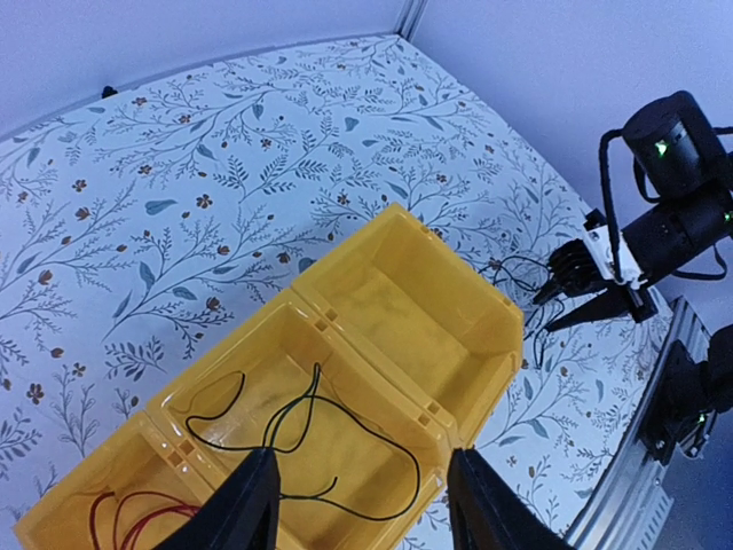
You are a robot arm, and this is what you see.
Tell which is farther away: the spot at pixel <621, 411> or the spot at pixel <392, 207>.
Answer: The spot at pixel <621, 411> is the farther one.
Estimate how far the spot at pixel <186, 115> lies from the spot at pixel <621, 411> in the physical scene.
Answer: approx 24.4 inches
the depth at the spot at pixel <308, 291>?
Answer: 9.9 inches or so.
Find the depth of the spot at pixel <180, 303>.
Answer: The spot at pixel <180, 303> sits about 11.9 inches away.
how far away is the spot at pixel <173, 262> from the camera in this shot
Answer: Estimated at 12.5 inches.
